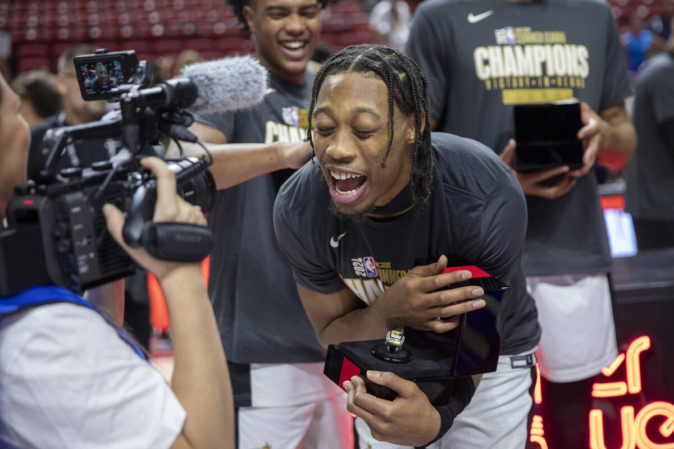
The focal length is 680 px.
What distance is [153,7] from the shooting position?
11.7m

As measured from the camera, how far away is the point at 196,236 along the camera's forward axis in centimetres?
109

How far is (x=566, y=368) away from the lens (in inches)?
87.1

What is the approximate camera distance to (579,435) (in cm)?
242

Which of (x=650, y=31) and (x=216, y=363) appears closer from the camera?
(x=216, y=363)

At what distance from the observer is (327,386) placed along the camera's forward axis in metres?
2.11

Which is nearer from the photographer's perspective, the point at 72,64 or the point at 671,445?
the point at 671,445

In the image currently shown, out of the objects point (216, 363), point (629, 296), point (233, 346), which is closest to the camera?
point (216, 363)

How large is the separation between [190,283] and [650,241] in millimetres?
3522

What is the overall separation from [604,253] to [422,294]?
1.05 meters

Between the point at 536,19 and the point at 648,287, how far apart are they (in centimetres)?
112

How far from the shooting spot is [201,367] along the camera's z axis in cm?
110

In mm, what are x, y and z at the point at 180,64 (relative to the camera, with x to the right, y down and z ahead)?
(-1230, -1261, 5375)

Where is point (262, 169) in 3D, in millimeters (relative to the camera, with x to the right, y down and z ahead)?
(-202, -147, 1840)

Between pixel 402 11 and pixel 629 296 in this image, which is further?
pixel 402 11

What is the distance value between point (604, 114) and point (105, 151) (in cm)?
242

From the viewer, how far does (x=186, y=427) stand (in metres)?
1.07

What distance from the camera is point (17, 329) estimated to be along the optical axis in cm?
99

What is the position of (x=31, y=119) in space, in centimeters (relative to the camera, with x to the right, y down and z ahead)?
(-194, -67, 433)

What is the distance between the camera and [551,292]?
2.19 meters

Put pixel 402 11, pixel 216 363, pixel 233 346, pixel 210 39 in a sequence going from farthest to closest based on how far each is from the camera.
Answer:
pixel 210 39 → pixel 402 11 → pixel 233 346 → pixel 216 363

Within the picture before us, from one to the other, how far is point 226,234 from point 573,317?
113cm

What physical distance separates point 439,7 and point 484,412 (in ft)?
4.10
